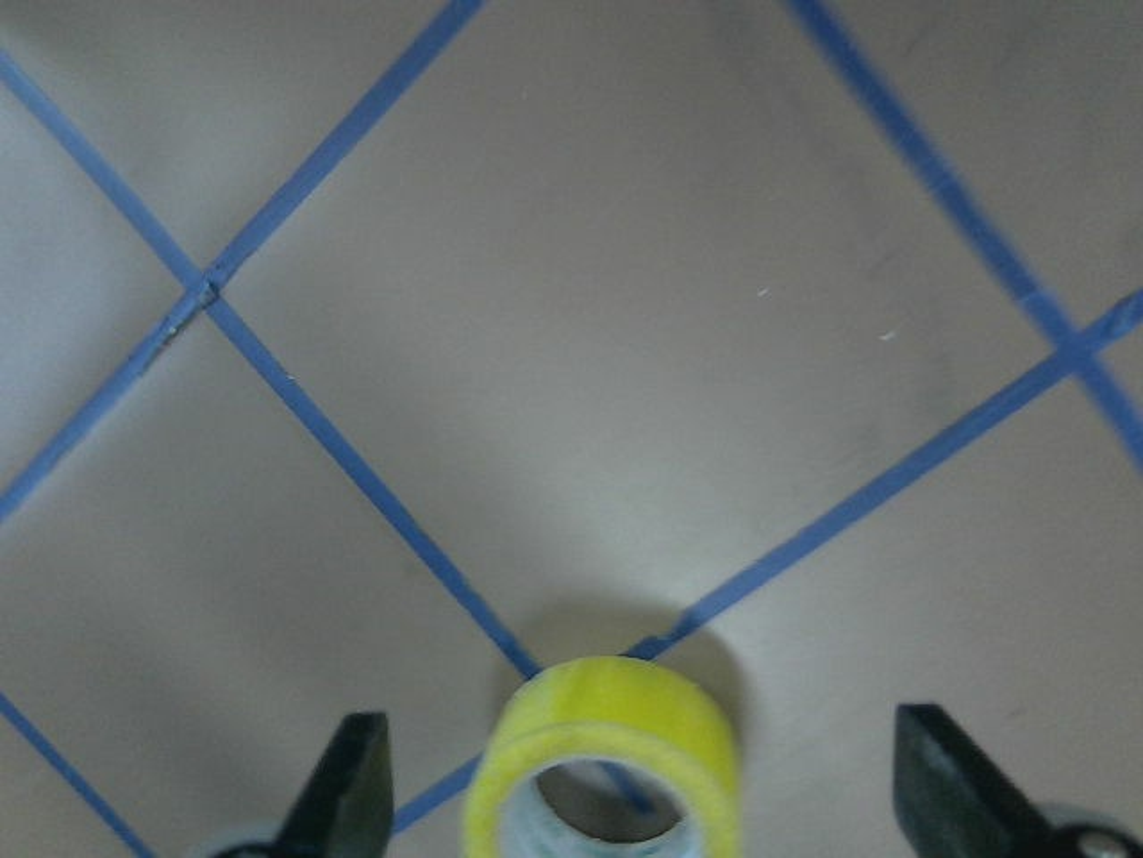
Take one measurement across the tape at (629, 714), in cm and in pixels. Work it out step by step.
True size ≈ 9.9 cm
Edge pixels: (484, 757), (734, 757)
Apparent size = 734 - 484 = 250 px
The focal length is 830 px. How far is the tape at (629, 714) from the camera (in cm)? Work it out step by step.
Distance = focal length * true size / apparent size = 830 * 9.9 / 250 = 32.9 cm
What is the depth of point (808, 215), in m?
0.300
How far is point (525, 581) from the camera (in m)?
0.356
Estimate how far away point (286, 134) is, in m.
0.324
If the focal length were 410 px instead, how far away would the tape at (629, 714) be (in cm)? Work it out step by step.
Distance = focal length * true size / apparent size = 410 * 9.9 / 250 = 16.2 cm
